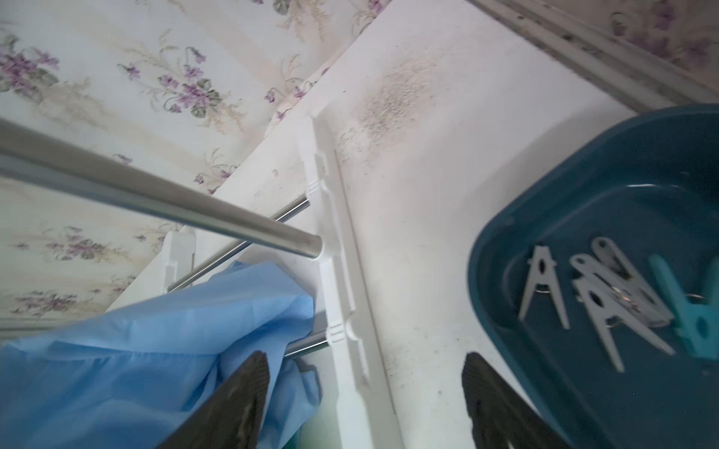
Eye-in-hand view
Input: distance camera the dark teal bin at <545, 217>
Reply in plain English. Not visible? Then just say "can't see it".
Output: It's about 0.196 metres away.
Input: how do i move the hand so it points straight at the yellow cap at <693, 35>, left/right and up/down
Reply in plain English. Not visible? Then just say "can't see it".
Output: can't see it
